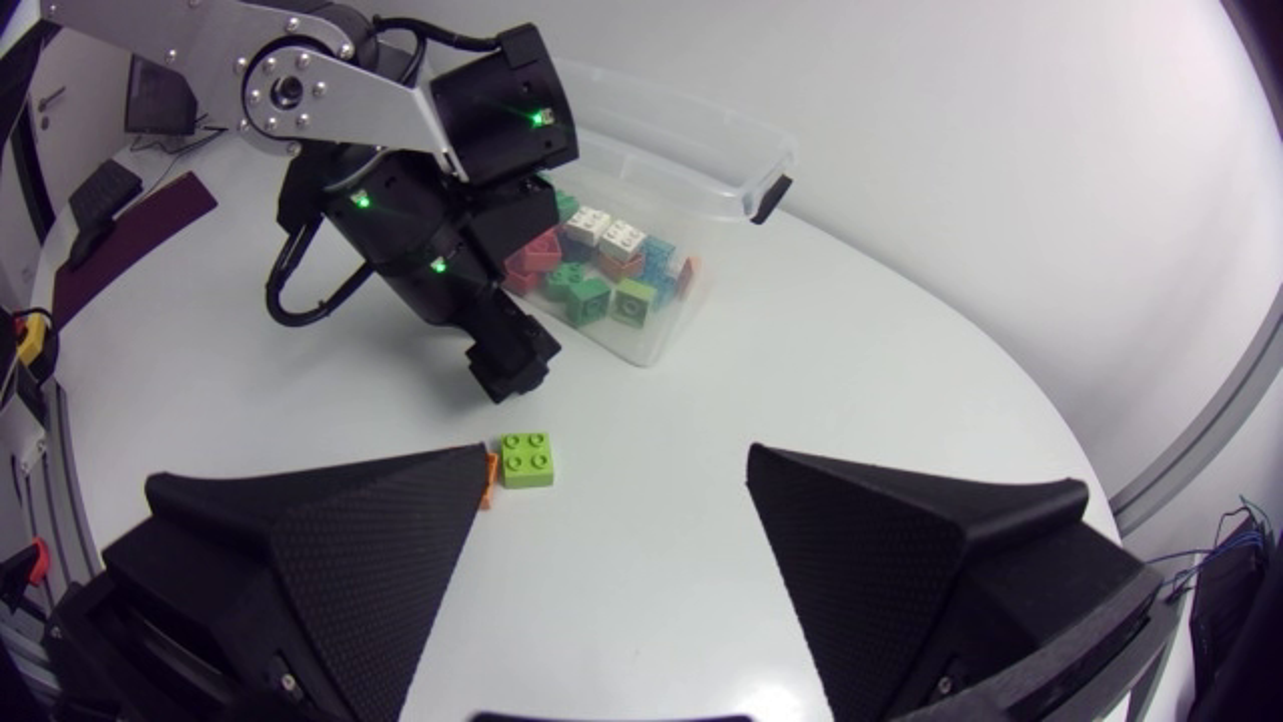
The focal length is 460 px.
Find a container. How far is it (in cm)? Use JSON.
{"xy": [674, 177], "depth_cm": 23.5}
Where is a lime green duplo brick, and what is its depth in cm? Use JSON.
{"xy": [524, 448], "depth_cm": 28.3}
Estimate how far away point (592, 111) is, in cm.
42.1
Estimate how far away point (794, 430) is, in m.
0.353
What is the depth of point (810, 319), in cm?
46.1
